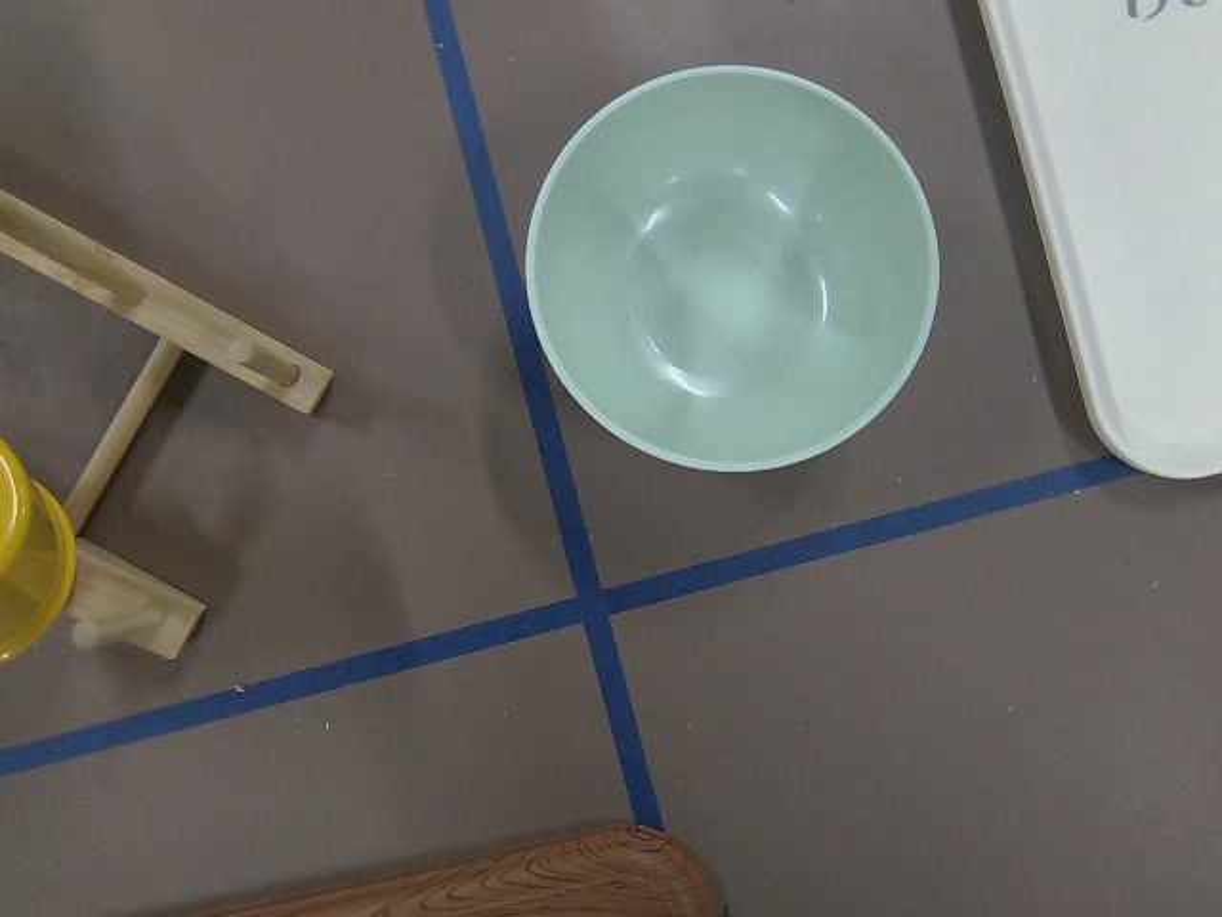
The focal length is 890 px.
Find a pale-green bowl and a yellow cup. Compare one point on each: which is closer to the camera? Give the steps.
Pale-green bowl: at (732, 247), depth ≈ 33.2 cm
Yellow cup: at (35, 530), depth ≈ 26.7 cm
Compare the depths: 26.7 < 33.2
Answer: yellow cup
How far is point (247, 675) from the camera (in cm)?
33.6
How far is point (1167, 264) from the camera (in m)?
0.34
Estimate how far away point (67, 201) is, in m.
0.35
